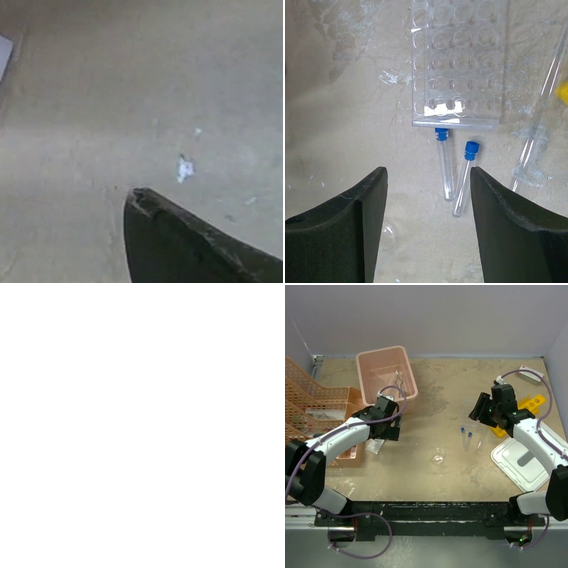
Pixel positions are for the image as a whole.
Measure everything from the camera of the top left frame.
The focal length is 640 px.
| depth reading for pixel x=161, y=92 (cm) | 19.4 |
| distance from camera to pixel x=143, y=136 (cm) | 19.8 |
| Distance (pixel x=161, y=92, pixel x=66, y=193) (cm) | 4.3 |
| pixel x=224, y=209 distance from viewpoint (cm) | 21.0 |
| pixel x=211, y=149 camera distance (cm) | 20.2 |
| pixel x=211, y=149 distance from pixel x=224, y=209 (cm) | 2.1 |
